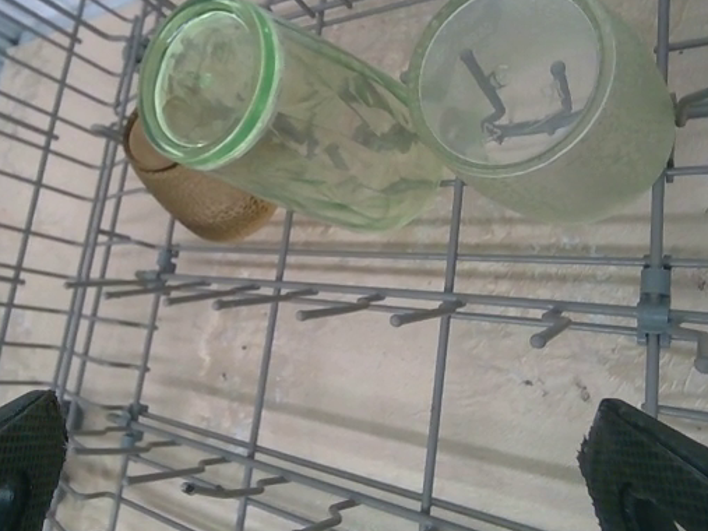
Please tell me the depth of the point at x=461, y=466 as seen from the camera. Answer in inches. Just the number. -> 11.5
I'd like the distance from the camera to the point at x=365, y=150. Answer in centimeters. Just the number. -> 22.3
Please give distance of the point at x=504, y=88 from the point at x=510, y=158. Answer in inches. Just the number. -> 0.8
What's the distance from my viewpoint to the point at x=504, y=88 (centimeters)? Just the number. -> 15.4
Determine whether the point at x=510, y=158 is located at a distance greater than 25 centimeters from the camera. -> no
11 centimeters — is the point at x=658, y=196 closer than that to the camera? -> no
